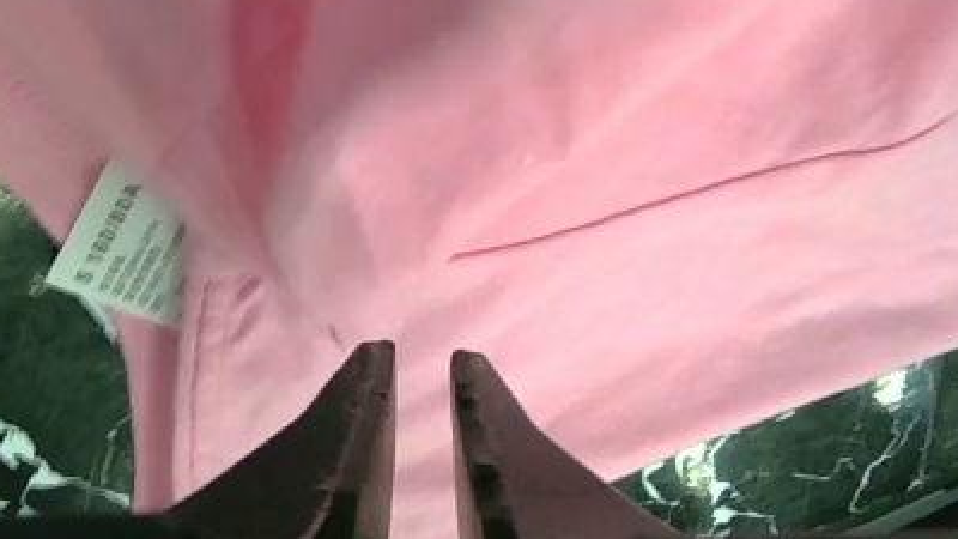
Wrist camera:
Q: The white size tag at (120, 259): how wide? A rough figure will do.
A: 21 millimeters
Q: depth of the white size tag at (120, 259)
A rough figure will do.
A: 178 millimeters
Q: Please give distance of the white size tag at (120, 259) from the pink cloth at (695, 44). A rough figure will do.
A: 116 millimeters
